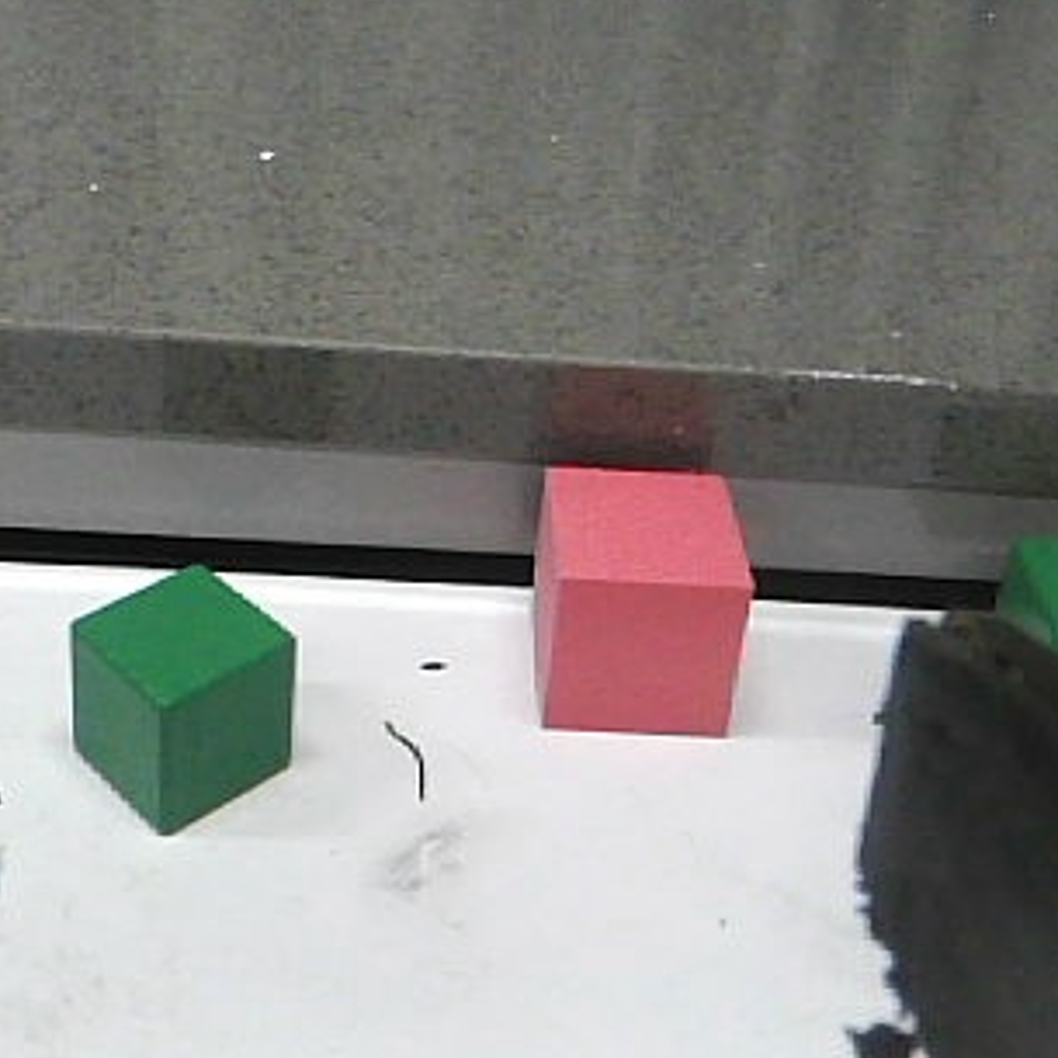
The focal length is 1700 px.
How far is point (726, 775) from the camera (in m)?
0.535
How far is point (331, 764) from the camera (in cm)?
52.7
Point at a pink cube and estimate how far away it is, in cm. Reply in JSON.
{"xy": [640, 549], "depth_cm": 53.3}
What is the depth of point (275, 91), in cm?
75.9
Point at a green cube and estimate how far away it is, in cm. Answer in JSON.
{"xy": [185, 671], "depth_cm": 48.7}
